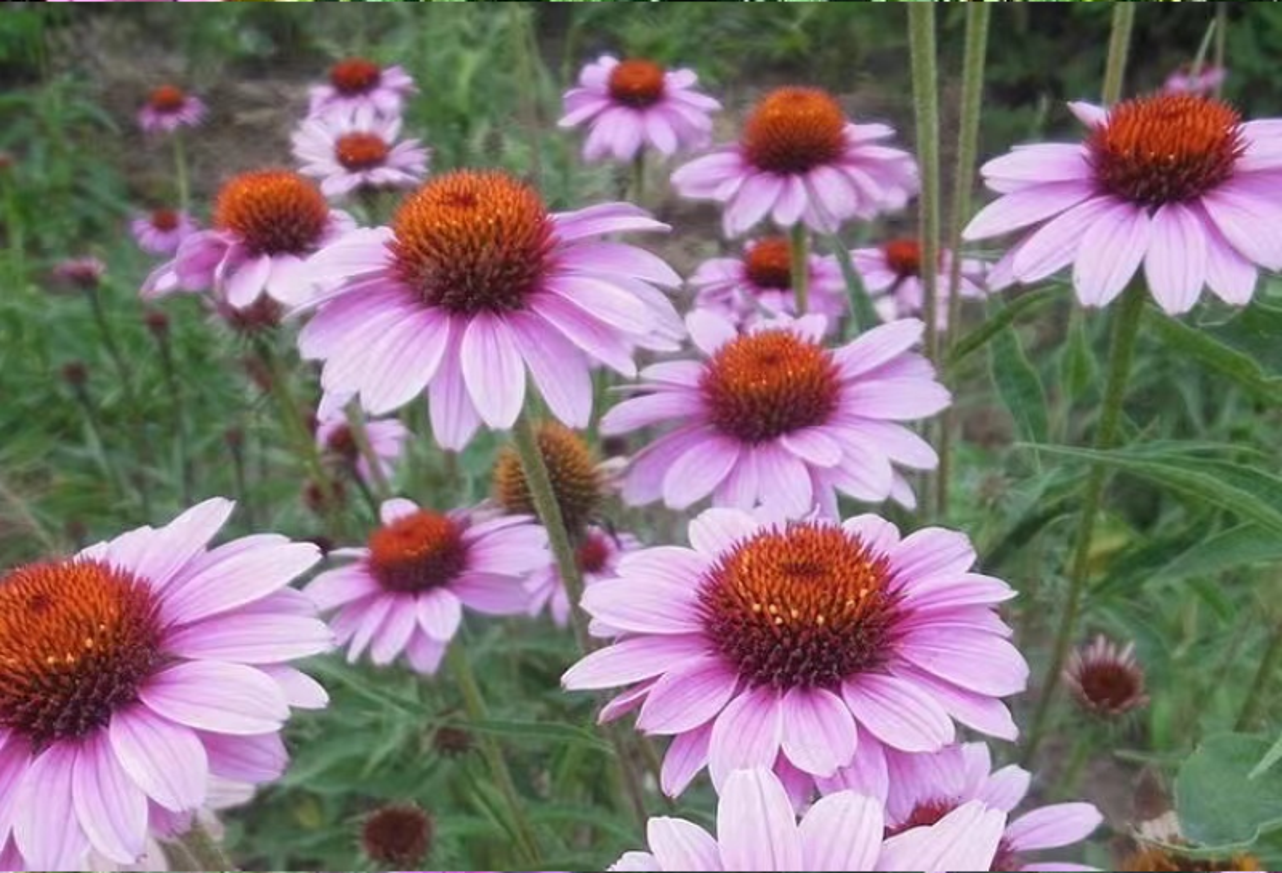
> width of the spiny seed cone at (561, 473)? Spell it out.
Three centimetres
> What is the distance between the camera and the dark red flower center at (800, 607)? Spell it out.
Forty-seven centimetres
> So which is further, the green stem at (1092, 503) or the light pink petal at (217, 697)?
The green stem
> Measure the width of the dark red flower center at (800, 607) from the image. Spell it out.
Four centimetres
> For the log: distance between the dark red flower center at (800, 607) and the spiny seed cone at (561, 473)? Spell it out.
Twenty centimetres
